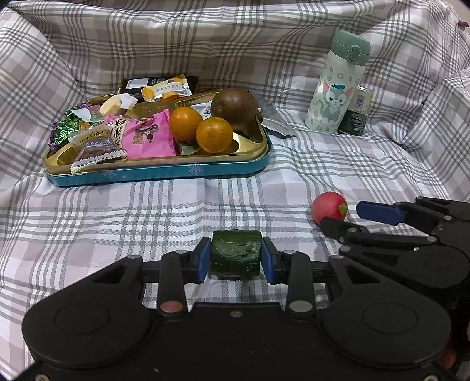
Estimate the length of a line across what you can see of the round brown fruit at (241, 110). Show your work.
Actual size ~ 5.9 cm
Edge pixels: (216, 94), (255, 120)
Size in the image = sqrt((255 - 216)**2 + (120 - 94)**2) = 47 px
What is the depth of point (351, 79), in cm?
26.5
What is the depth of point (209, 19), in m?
0.243
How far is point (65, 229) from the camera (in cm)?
17.3
